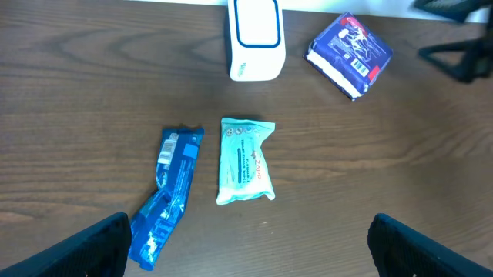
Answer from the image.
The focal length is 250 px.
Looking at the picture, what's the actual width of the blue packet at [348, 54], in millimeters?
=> 126
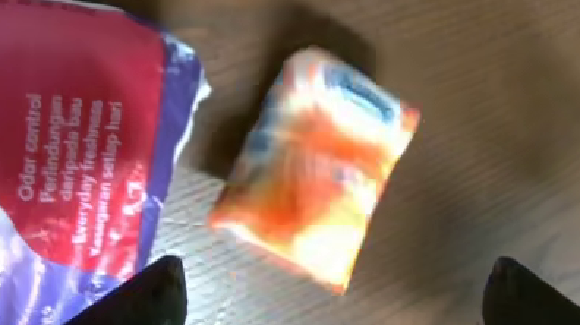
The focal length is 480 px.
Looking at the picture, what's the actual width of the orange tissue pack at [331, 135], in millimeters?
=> 53
